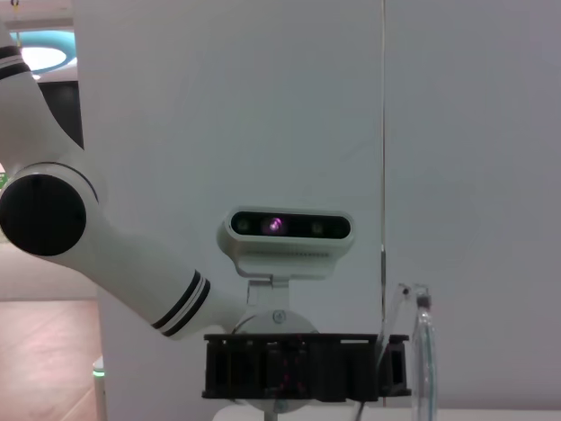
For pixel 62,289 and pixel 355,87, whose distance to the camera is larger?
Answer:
Pixel 62,289
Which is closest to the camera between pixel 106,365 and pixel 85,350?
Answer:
Pixel 106,365
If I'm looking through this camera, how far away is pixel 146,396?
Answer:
807 mm
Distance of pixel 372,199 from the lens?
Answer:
734 mm
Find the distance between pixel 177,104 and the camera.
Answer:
736 mm
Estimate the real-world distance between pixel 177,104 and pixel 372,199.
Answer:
292 mm
